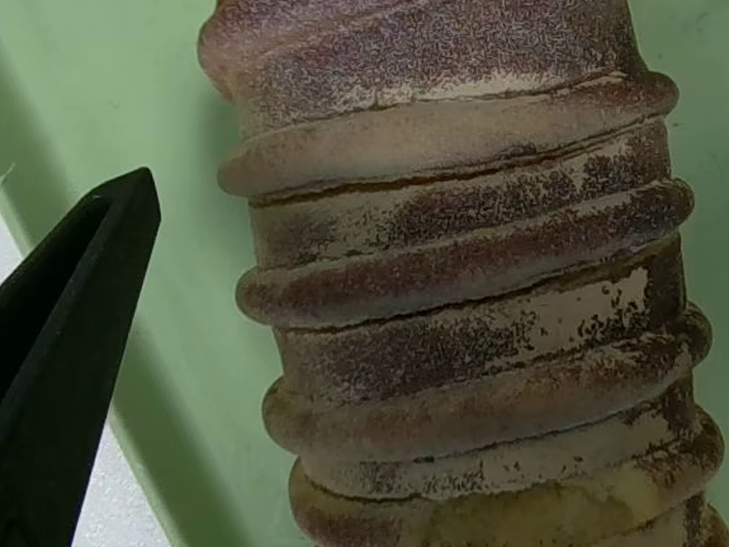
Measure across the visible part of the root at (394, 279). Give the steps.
True span: about 6.7 cm
Endpoints: (237, 304), (680, 235)
Span in pixels = sqrt((680 - 237)^2 + (304 - 235)^2) = 448 px
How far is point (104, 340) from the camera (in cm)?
10.7
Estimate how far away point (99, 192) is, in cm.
11.8
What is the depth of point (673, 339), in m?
0.117
